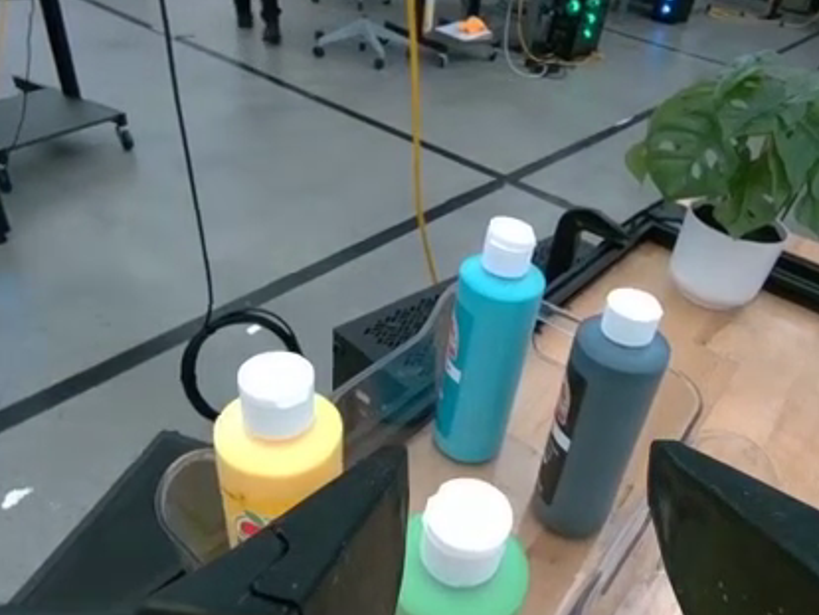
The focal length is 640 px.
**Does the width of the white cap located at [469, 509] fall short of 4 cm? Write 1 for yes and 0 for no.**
1

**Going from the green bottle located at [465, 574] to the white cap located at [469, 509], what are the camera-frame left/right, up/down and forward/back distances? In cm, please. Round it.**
0 to the right, 2 up, 0 forward

